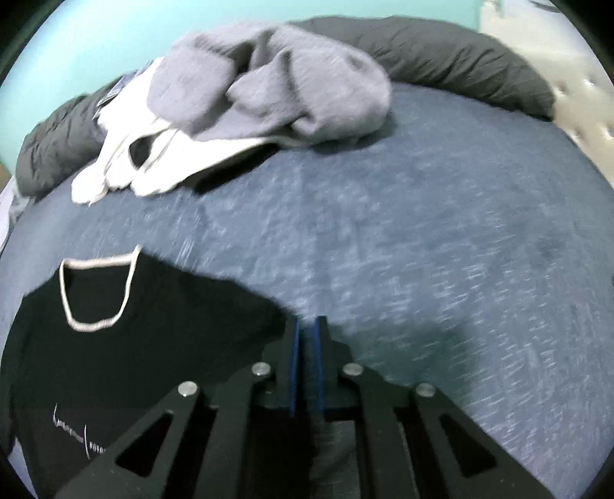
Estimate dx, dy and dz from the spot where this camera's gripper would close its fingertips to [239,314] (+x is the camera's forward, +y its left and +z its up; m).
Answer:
(0.012, 0.043, 0.004)

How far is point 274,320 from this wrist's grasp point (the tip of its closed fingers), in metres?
0.026

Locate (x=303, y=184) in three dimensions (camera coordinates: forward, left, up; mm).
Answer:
(221, 3, 76)

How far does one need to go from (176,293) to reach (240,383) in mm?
107

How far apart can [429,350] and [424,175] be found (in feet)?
0.589

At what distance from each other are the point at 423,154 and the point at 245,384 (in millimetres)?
290

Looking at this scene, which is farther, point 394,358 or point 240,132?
point 240,132

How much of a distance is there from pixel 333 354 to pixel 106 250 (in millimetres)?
275

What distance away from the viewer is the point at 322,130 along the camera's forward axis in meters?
0.217

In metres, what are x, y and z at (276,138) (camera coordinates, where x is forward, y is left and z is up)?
(0.244, 0.035, 0.144)

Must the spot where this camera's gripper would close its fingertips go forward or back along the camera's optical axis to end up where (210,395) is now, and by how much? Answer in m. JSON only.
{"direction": "back", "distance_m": 0.067}

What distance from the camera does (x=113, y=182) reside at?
25.6 centimetres

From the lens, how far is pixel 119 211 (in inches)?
9.54

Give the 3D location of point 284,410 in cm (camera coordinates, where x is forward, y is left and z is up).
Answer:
(6.5, 0.7, -4.7)

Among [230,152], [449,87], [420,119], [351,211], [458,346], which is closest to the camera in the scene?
[458,346]

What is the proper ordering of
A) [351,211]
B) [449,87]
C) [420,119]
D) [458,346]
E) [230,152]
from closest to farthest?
[458,346]
[351,211]
[230,152]
[420,119]
[449,87]

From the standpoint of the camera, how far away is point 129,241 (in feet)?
0.678

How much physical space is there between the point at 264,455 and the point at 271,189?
8.58 inches

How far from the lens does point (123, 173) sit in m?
0.247

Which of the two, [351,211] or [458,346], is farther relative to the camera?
[351,211]

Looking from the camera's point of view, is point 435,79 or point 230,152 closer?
point 230,152

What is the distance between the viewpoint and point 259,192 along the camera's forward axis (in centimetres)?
22.1

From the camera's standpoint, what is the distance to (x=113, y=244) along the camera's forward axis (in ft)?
0.681

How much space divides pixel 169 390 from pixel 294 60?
309 millimetres

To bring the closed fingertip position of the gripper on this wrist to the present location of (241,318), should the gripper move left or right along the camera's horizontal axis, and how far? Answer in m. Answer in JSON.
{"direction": "left", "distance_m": 0.041}

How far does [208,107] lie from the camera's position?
243 mm

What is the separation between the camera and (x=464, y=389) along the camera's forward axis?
0.107 meters
